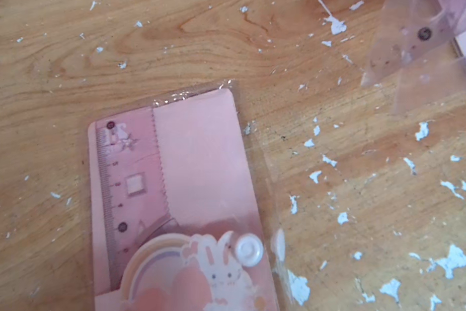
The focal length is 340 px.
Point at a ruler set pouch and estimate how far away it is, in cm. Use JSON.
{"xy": [181, 264], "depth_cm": 15.2}
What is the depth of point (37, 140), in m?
0.176
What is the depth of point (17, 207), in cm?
16.4
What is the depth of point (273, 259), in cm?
15.6
